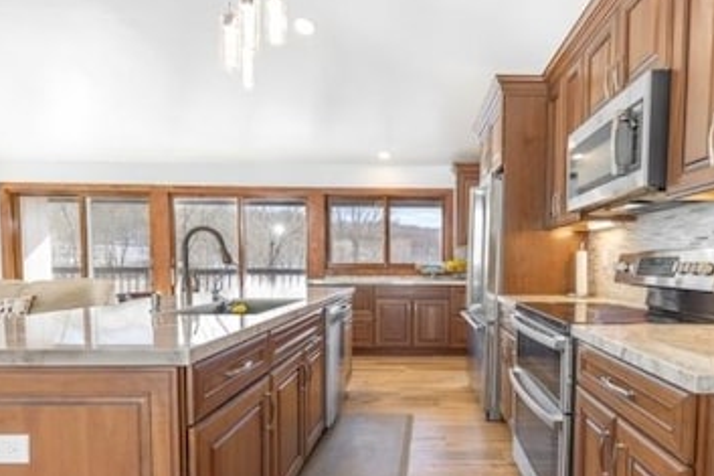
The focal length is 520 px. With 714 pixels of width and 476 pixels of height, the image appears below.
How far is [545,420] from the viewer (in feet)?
6.10

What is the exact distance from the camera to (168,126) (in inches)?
230

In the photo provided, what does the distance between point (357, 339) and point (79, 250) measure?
3.63 metres

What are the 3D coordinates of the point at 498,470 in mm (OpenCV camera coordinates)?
(753, 1223, 2518)

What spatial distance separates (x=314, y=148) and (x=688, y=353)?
205 inches

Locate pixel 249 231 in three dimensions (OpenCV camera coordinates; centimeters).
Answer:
(-124, -3, 666)

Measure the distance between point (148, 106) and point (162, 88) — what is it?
0.40 metres

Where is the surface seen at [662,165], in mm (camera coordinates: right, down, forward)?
(1087, -256, 1712)

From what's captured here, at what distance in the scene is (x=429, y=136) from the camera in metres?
5.53

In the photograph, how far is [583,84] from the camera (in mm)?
2589

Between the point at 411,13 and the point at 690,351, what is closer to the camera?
the point at 690,351

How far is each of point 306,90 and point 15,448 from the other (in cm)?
408

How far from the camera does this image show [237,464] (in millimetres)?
1652

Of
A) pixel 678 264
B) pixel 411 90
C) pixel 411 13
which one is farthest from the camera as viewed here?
pixel 411 90

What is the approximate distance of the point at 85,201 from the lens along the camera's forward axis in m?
6.86

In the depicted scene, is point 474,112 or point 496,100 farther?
point 474,112

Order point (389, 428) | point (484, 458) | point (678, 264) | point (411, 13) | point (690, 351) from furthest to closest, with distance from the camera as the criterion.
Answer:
point (411, 13), point (389, 428), point (484, 458), point (678, 264), point (690, 351)

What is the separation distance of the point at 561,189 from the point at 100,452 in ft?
8.33

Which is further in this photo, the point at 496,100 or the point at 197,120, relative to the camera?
the point at 197,120

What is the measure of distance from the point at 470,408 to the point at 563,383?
2.04 meters

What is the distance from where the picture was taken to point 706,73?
1.48 m

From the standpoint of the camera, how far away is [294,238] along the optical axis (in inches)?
260

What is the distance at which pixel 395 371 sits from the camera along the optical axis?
16.2 ft
